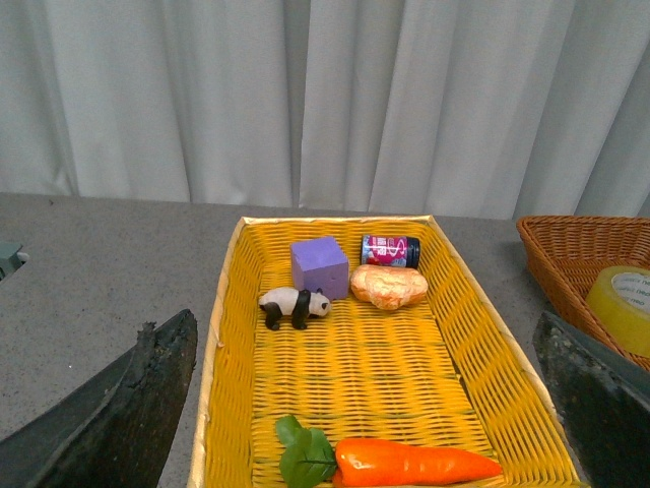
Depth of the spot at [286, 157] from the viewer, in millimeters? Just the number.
678
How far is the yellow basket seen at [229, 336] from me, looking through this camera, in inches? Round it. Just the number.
15
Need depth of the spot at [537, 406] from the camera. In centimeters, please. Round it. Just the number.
33
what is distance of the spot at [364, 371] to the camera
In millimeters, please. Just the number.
425
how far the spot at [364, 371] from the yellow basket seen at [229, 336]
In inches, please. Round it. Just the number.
6
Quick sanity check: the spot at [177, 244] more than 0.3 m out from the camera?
Yes.
